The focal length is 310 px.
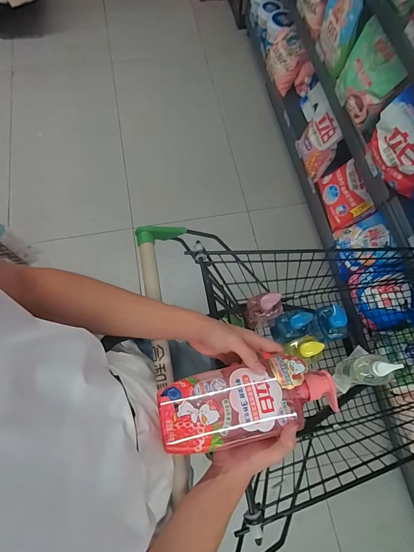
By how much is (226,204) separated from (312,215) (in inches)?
18.70

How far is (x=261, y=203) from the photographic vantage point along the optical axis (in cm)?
169.9

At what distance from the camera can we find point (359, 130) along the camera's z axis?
1.28m

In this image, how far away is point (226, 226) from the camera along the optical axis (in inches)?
67.99

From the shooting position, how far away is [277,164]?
1.90 meters

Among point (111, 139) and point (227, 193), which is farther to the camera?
point (111, 139)

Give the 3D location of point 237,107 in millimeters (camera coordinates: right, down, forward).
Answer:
(192, -1066, 1994)

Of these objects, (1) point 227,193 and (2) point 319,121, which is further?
(1) point 227,193

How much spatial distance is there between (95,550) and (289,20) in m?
2.37

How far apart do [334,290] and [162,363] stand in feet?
2.45

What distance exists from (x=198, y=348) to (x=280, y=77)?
190.3cm

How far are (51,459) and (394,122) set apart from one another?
1.35 meters

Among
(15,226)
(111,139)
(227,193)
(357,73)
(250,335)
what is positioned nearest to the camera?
(250,335)

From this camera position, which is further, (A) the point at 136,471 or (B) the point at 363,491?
(B) the point at 363,491

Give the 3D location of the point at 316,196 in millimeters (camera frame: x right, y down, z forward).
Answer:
(562, -409, 1610)

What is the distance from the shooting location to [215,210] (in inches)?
67.45

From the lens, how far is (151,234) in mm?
564

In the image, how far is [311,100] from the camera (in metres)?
1.71

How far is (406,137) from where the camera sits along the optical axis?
1.06 metres

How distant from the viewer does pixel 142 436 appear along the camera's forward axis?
38.6 cm

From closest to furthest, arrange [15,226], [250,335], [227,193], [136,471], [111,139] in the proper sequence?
[136,471] < [250,335] < [15,226] < [227,193] < [111,139]

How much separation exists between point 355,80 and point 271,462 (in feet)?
4.61

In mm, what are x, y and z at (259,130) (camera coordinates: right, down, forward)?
(328, -905, 1959)
